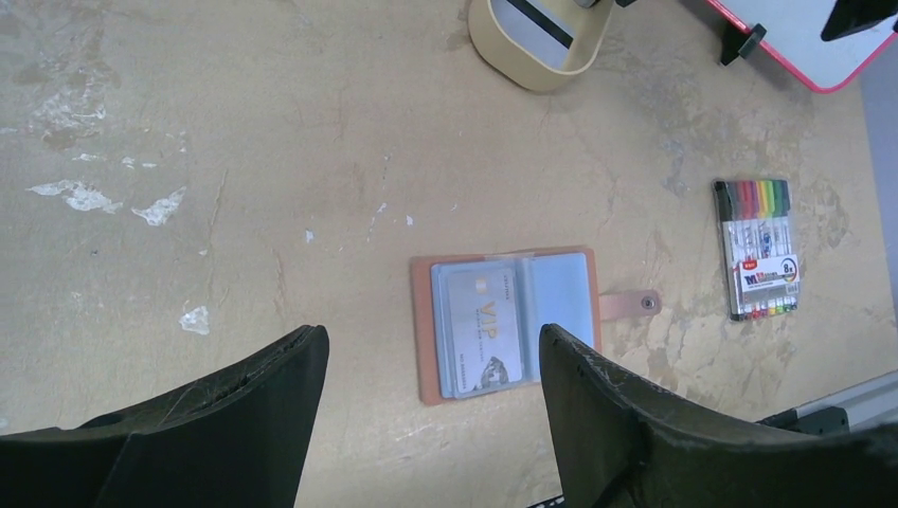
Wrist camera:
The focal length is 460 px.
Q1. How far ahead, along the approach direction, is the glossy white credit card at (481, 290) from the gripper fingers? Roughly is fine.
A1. Approx. 128 mm.

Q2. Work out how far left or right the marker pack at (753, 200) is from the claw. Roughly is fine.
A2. Right by 309 mm.

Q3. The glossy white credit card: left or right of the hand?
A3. Right.

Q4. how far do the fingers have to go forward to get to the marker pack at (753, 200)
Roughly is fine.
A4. Approx. 269 mm.

